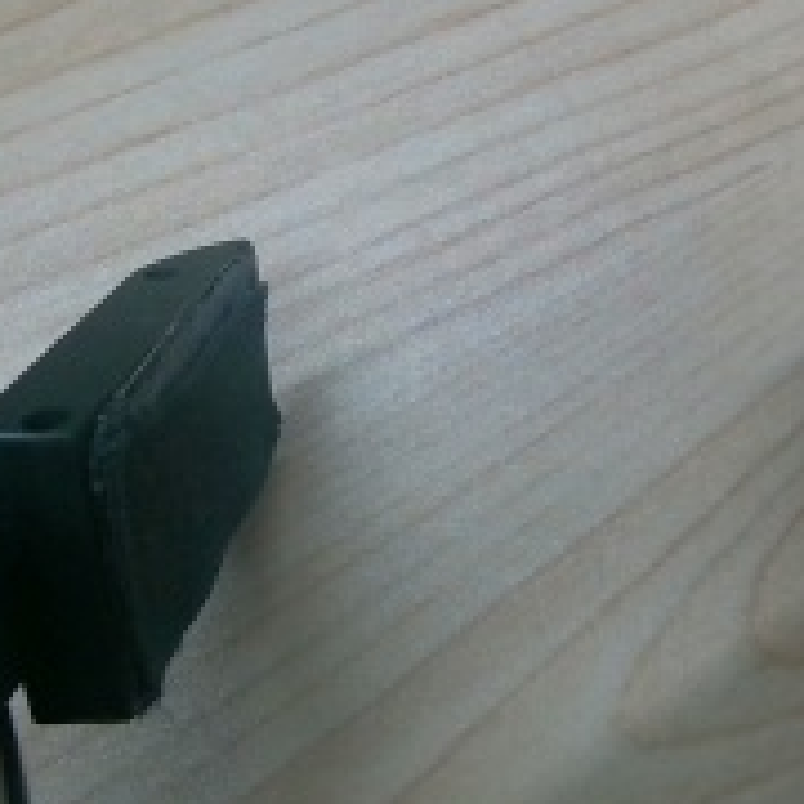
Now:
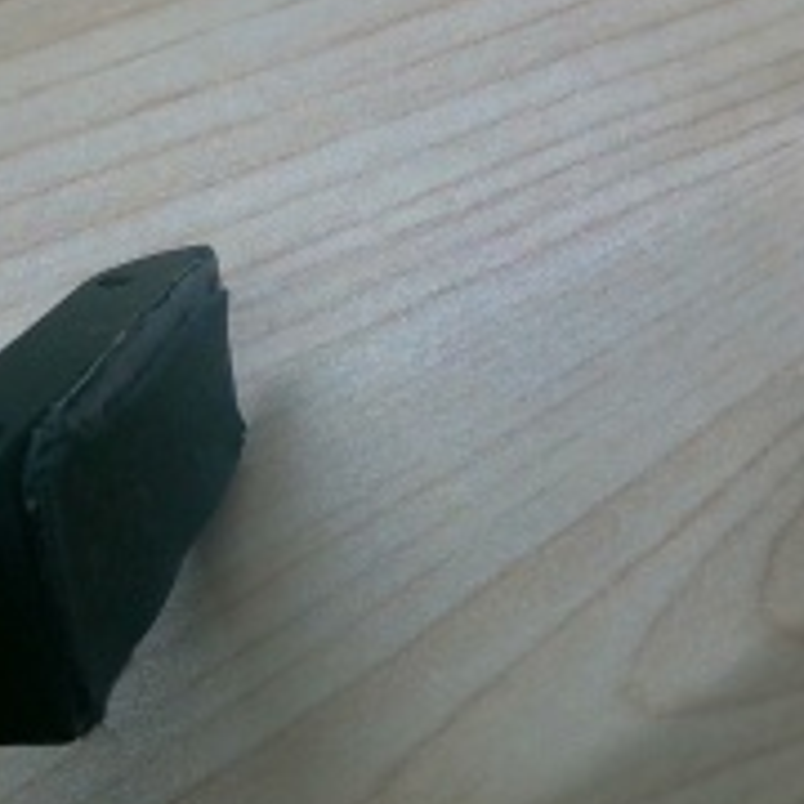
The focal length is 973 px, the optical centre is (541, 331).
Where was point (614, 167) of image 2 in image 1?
[590, 196]
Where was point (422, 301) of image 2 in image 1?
[402, 336]
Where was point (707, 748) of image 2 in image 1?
[700, 777]
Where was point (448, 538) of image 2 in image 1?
[435, 574]
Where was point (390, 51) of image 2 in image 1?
[364, 85]
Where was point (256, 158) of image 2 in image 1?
[232, 197]
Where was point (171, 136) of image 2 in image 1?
[147, 177]
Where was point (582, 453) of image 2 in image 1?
[567, 484]
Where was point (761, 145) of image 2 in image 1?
[735, 169]
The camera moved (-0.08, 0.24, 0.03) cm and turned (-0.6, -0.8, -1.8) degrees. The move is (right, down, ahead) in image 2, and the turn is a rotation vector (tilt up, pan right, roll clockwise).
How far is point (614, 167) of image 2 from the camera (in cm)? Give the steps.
In image 1: (590, 196)
Lens distortion: small
Without the rotation = (590, 196) rotated by (0.6, 0.8, 1.8) degrees = (608, 187)
Parallax in y = 187 − 167 = 20 px
Pixels from centre = 187 − 331 = -144 px
Depth = (focal length × move down − pixels from centre × move ahead) ÷ parallax = (973 × 0.24 − (-144) × 0.03) ÷ 20 = (233.52 − (-4.32)) ÷ 20 = 237.84 ÷ 20 = 11.9 cm
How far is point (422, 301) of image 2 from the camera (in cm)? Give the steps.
In image 1: (402, 336)
Lens distortion: small
Without the rotation = (402, 336) rotated by (0.6, 0.8, 1.8) degrees = (416, 322)
Parallax in y = 322 − 301 = 21 px
Pixels from centre = 322 − 331 = -9 px
Depth = (focal length × move down − pixels from centre × move ahead) ÷ parallax = (973 × 0.24 − (-9) × 0.03) ÷ 21 = (233.52 − (-0.27)) ÷ 21 = 233.79 ÷ 21 = 11.1 cm
